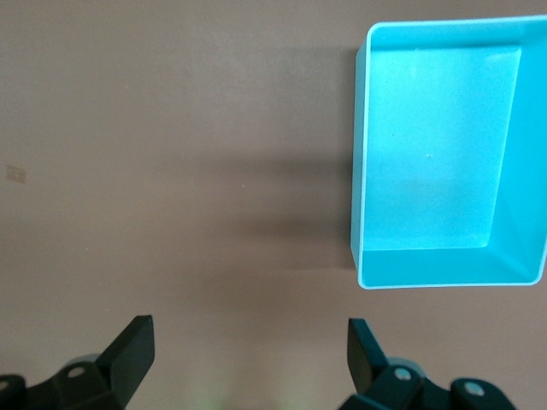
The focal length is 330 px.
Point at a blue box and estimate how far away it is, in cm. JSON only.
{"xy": [449, 201], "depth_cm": 51.0}
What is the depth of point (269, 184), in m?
0.51
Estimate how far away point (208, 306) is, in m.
0.57
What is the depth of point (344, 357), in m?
0.60
